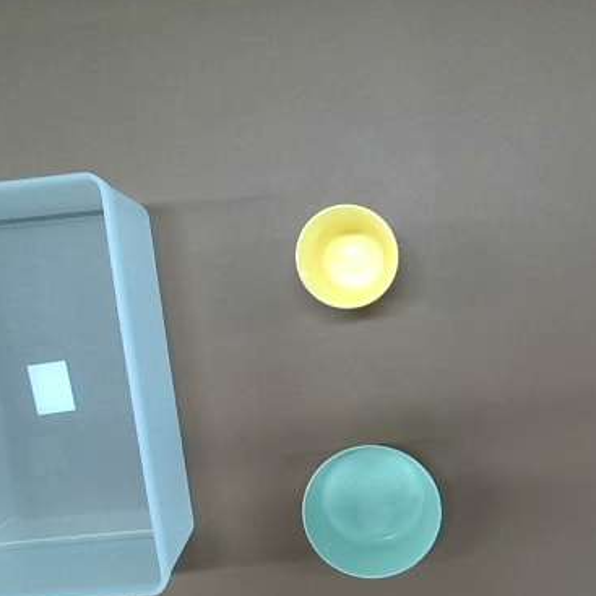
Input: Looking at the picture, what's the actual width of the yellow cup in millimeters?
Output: Around 82 mm, I'd say.
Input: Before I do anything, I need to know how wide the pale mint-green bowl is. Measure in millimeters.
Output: Best guess: 124 mm.
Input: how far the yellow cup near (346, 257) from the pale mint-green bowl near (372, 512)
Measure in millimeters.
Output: roughly 233 mm
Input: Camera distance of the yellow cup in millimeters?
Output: About 546 mm.
